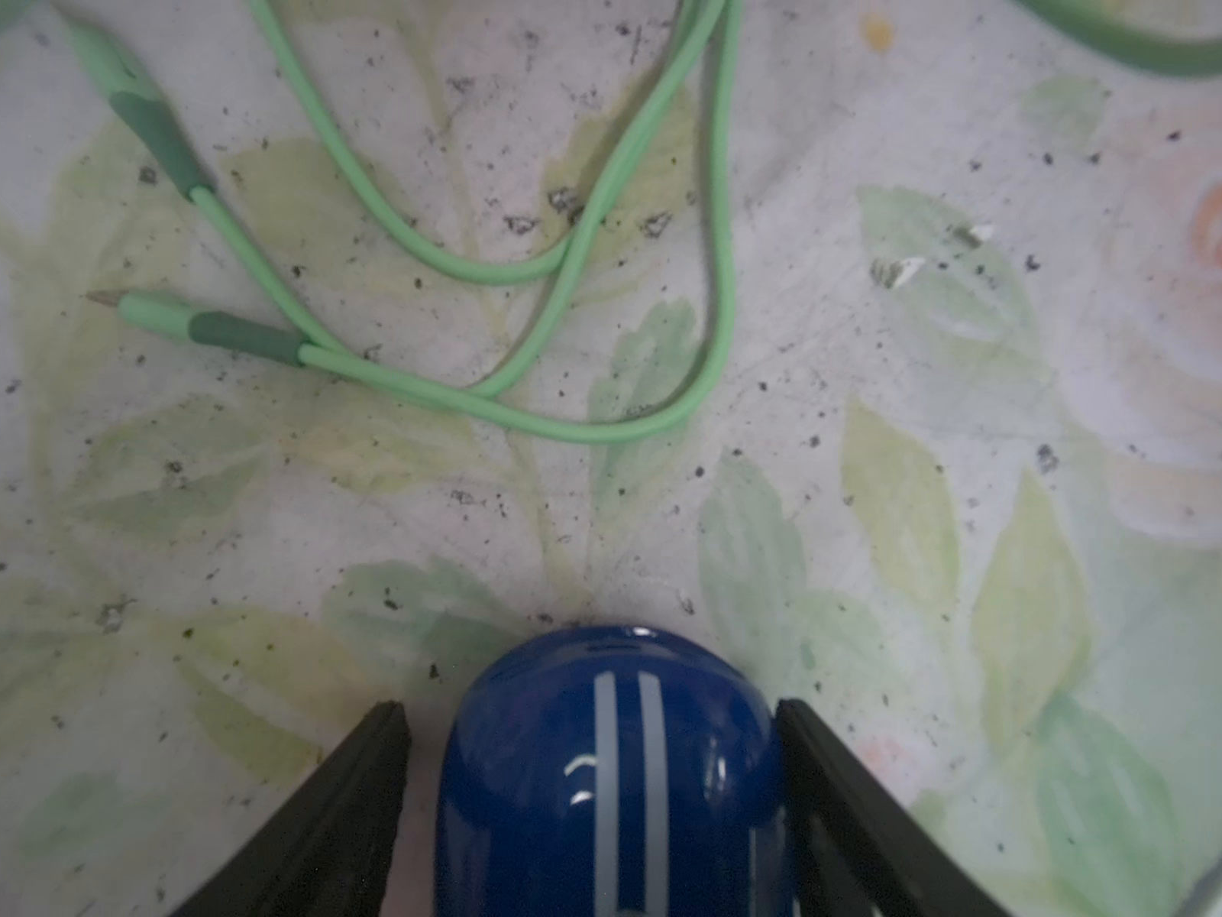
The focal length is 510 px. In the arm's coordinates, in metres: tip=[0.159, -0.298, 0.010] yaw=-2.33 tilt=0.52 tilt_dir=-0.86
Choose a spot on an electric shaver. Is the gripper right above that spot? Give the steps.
Electric shaver: pixel (608, 777)
Where the gripper would land: (597, 734)
Error right in the image ≈ 0.001 m
Error up in the image ≈ 0.005 m, ignoring height (the point only appears below the landing spot because of the viewpoint)
Image right, in the arm's axes = (cos(yaw), sin(yaw)) = (cos(-2.33), sin(-2.33)) = (-0.688, -0.725)
Image up, in the arm's axes = (-sin(yaw), cos(yaw)) = (0.725, -0.688)
Move = error right * image right + error up * image up = 0.001 * (-0.688, -0.725) + 0.005 * (0.725, -0.688) = (0.003, -0.004) m
Target = tip + move = (0.159, -0.298) + (0.003, -0.004) = (0.162, -0.302) m
Length of the move = sqrt(0.003^2 + (-0.004)^2) = 0.005 m
Lined up (within 0.02 m)? 0.005 < 0.02, so yes
